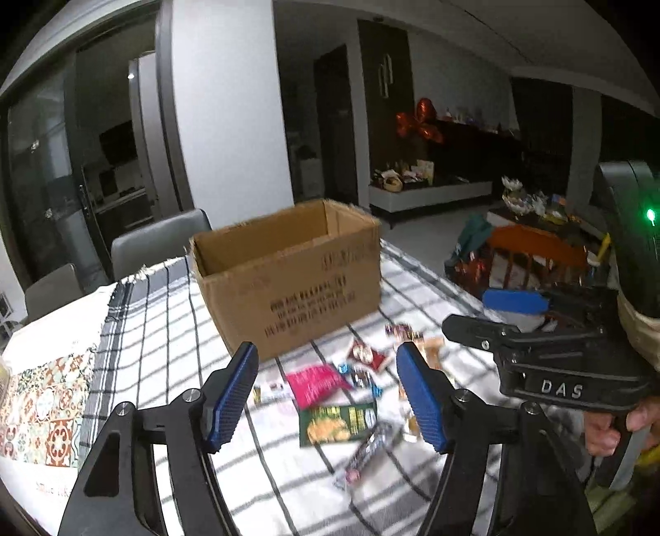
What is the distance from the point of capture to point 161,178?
47.42 inches

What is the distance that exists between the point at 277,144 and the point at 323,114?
2230 mm

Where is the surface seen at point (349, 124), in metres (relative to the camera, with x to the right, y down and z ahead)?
(0.253, -1.792, 2.517)

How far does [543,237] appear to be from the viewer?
446 millimetres

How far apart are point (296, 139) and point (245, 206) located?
257.2cm

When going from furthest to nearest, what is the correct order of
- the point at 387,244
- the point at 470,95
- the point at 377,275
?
the point at 470,95
the point at 387,244
the point at 377,275

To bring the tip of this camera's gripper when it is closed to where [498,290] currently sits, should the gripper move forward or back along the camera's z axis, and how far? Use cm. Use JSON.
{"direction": "forward", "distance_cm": 3.7}

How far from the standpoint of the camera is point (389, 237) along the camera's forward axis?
7.526ft

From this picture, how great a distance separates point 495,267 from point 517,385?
209.2 cm

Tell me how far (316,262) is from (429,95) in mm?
3152

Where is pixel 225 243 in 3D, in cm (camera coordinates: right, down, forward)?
(-15.6, -5.6, 36.4)

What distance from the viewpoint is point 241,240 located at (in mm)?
375

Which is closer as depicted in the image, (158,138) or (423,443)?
(423,443)

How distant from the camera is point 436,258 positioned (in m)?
1.93

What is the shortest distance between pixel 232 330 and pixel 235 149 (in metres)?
1.29

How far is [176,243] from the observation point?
0.68 meters

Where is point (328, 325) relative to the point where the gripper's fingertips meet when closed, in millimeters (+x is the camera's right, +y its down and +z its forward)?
(2, 28, 221)

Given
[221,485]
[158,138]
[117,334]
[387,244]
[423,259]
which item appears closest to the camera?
[221,485]

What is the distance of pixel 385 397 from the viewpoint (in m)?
0.27

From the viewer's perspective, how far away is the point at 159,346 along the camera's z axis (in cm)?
36.0

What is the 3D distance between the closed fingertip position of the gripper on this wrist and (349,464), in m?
0.16

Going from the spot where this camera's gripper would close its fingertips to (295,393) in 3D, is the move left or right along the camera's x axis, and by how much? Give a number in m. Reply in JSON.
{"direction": "left", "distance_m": 0.036}

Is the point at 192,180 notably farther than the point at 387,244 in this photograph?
Yes

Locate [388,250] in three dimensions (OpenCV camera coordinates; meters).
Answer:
(0.140, -0.068, 0.562)

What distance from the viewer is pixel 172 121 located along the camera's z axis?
3.161ft

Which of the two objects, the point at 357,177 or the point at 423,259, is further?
the point at 357,177

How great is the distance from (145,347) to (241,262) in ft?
0.80
